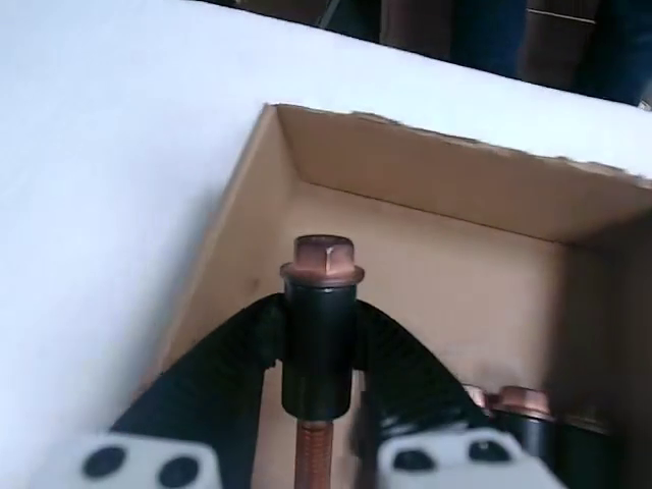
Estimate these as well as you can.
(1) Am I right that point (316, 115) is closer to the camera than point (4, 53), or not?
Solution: yep
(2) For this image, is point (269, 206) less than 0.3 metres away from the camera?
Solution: yep
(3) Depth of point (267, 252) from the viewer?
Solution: roughly 0.206 metres
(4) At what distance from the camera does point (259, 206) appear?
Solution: roughly 0.191 metres
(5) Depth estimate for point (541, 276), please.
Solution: roughly 0.195 metres
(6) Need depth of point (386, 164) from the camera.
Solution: roughly 0.193 metres
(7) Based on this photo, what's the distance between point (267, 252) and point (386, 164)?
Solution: roughly 0.065 metres
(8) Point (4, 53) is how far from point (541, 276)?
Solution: roughly 0.335 metres
